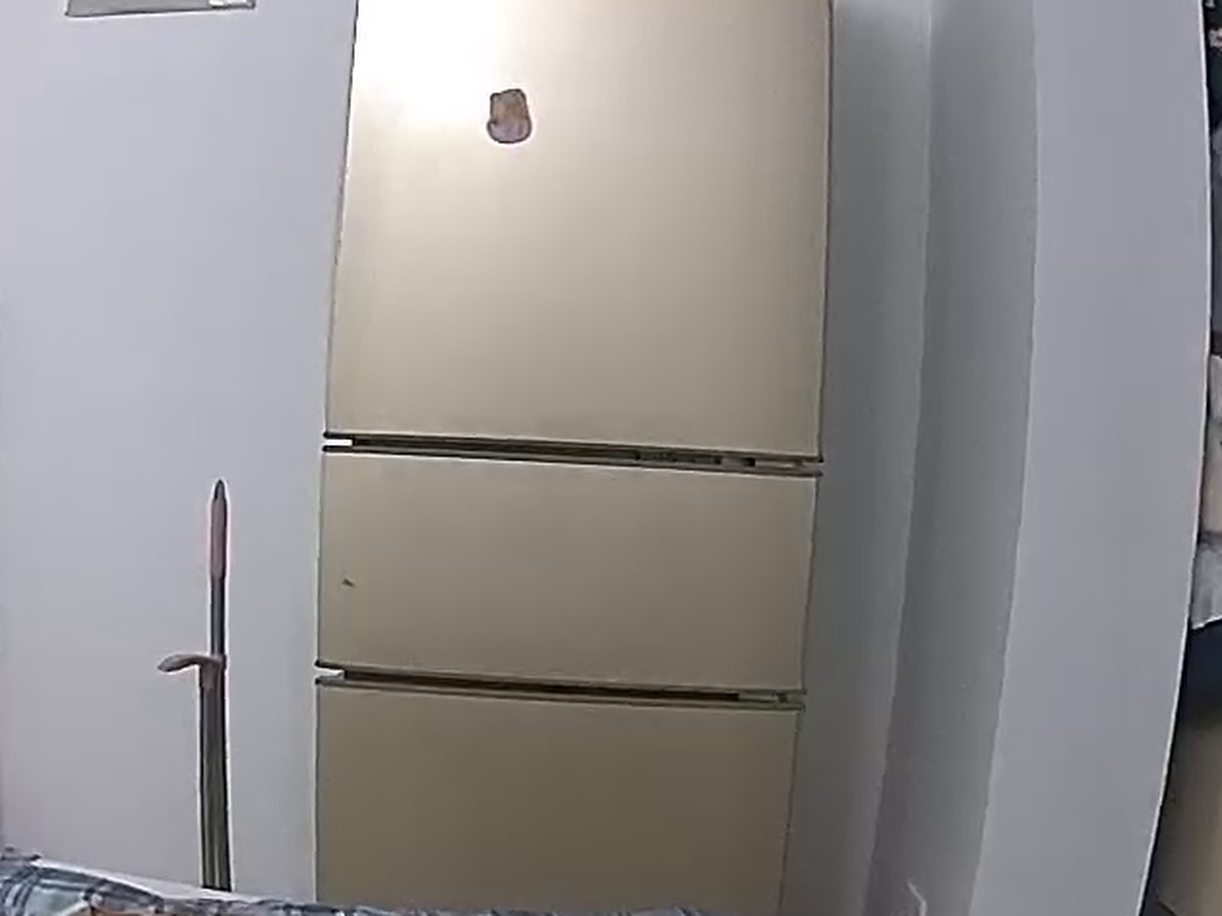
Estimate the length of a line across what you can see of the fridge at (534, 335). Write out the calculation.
Real size: about 50.7 cm
Opposite edges: (334, 323), (819, 354)
Size in the image = sqrt((819 - 334)^2 + (354 - 323)^2) = 486 px
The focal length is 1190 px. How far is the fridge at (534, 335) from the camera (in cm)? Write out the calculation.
Depth = focal length * real size / size in the image = 1190 * 50.7 / 486 = 124.1 cm
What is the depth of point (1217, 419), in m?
1.308
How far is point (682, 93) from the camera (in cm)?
117.2
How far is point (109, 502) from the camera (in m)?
1.737
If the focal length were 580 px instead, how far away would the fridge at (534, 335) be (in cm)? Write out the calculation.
Depth = focal length * real size / size in the image = 580 * 50.7 / 486 = 60.5 cm
